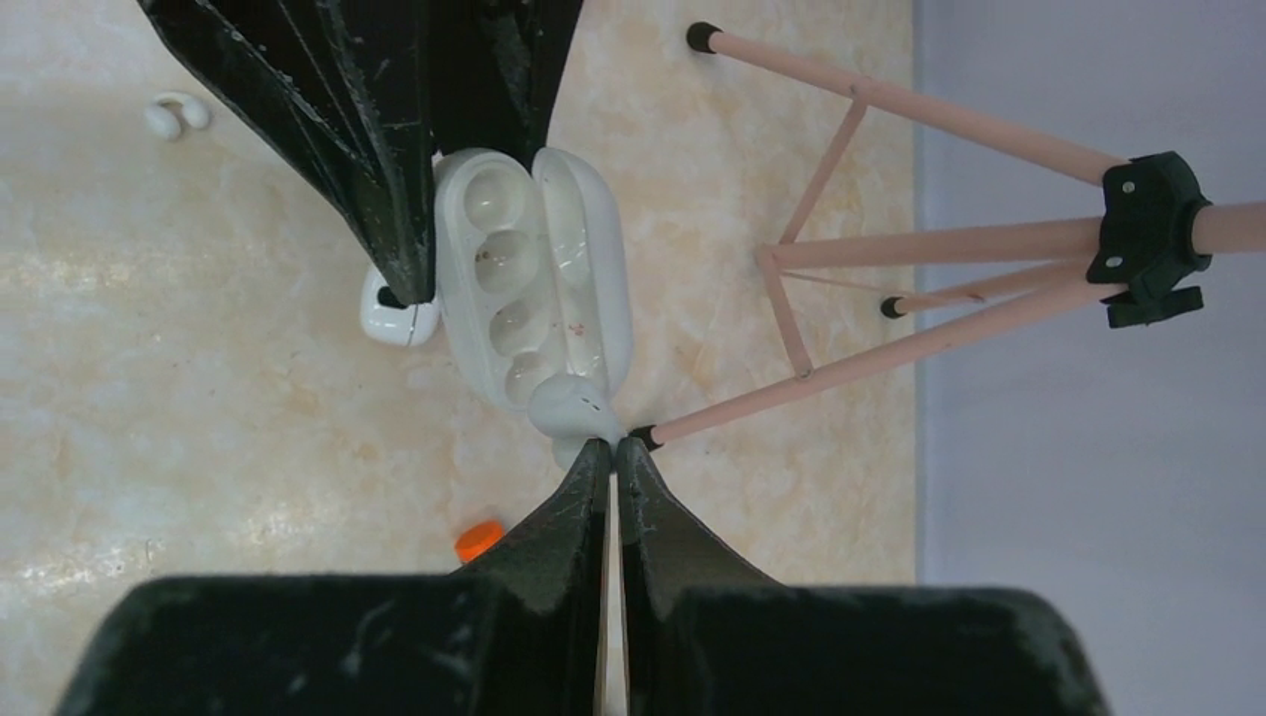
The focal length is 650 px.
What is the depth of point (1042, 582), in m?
0.578
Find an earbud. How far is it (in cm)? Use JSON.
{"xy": [196, 112], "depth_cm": 33.6}
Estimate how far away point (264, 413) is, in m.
0.368
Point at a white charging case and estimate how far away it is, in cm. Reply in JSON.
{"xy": [529, 242], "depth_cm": 15.3}
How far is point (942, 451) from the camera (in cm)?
64.6
